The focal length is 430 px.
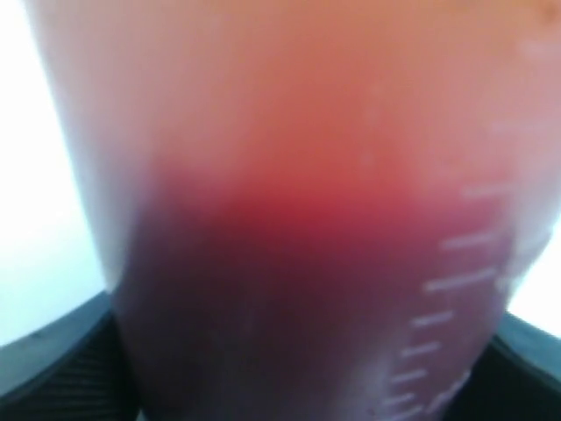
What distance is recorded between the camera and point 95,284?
0.155 metres

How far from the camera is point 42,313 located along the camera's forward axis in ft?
0.470

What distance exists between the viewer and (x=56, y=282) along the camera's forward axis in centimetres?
15.3

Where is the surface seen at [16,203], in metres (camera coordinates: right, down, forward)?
(-0.111, 0.004, 0.184)

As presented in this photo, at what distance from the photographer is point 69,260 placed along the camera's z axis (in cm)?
16.1

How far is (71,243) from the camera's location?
0.168 meters

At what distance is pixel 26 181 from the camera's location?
7.70 inches

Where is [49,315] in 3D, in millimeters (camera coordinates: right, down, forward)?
(-75, 40, 143)

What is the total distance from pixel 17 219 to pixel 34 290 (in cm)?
4.1

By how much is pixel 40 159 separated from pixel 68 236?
6.0 centimetres

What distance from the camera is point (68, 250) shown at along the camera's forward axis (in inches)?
6.52

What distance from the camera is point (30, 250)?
164 mm

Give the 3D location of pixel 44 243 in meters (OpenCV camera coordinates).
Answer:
(-0.091, 0.019, 0.168)

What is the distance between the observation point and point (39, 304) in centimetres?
14.6
